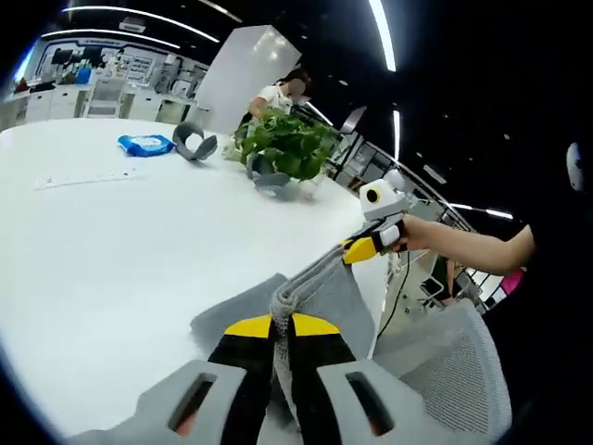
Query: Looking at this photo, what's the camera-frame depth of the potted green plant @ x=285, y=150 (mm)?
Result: Approx. 637 millimeters
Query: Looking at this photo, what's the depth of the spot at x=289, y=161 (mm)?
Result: Approx. 629 millimeters
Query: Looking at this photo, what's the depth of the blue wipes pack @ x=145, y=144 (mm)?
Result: Approx. 415 millimeters
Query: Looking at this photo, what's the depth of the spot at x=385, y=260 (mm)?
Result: Approx. 700 millimeters
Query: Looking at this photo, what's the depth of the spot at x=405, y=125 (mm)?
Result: Approx. 3567 millimeters
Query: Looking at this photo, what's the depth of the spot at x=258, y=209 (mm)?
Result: Approx. 498 millimeters
